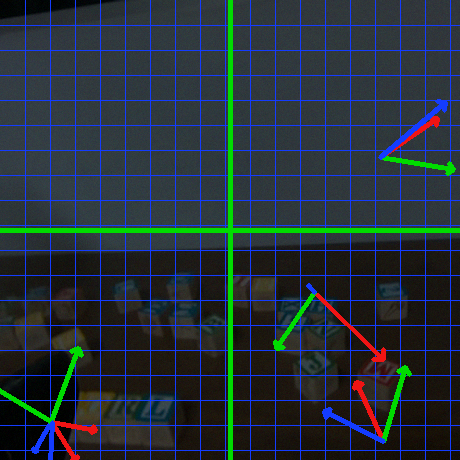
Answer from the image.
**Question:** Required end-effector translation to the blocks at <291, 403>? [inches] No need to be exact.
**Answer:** right: 1 inch / down: 9 inches / forward: 8 inches

